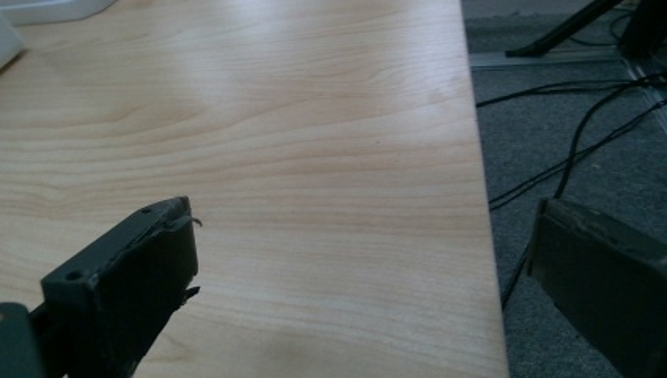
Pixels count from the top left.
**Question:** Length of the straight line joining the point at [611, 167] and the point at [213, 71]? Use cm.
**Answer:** 99

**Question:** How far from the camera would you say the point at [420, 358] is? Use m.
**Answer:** 0.10

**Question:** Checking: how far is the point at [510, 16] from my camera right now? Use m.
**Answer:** 1.34

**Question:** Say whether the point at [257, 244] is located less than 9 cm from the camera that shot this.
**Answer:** No

